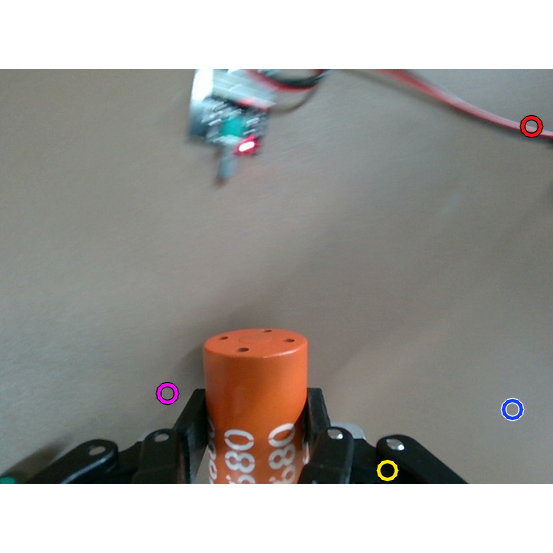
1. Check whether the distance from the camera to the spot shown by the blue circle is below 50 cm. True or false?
true
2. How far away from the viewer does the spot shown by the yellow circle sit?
About 10.2 cm from the camera.
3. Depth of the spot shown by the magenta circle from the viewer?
Roughly 17.2 cm.
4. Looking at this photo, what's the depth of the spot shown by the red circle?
Maybe 20.5 cm.
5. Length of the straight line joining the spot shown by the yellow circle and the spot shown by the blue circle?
~17.3 cm
